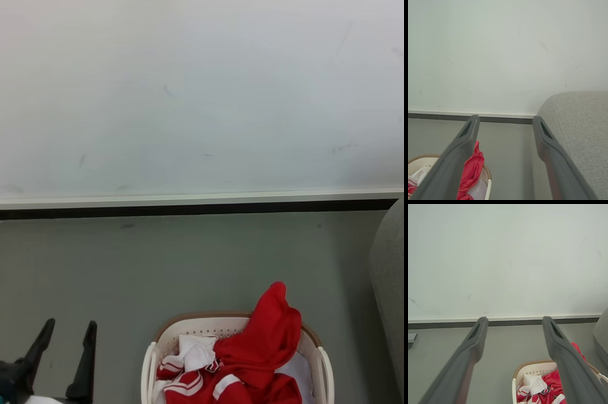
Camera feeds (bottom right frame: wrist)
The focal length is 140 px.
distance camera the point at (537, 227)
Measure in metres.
about 0.566 metres
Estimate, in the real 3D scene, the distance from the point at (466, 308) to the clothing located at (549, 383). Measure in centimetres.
about 53.2 centimetres
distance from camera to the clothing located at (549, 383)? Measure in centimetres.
about 42.9 centimetres
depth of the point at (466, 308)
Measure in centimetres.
about 74.0 centimetres
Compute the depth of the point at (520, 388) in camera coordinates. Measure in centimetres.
about 40.1 centimetres
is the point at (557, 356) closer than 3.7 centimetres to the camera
no
